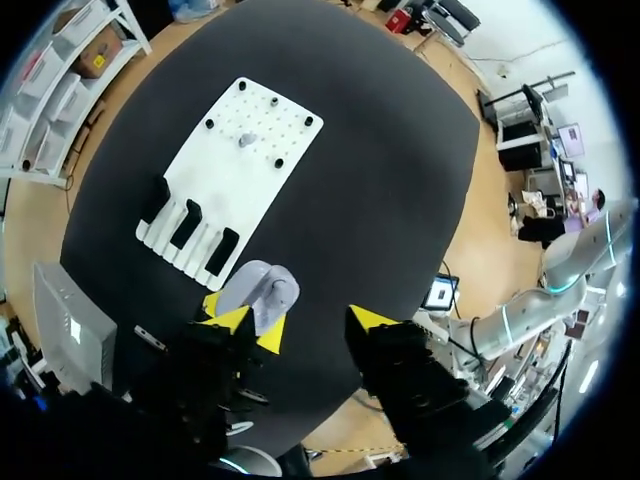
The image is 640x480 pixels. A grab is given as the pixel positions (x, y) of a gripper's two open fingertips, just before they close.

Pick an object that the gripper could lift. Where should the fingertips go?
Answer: [[211, 241], [238, 259]]

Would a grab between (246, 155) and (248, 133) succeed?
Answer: Yes

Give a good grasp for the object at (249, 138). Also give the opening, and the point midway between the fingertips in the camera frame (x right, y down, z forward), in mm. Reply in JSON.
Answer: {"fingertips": [[238, 155], [259, 131]], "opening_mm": 45, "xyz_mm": [-79, -122, 261]}

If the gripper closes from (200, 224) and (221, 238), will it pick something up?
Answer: No

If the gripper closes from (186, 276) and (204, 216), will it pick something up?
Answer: No

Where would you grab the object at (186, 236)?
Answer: [[178, 217], [203, 233]]

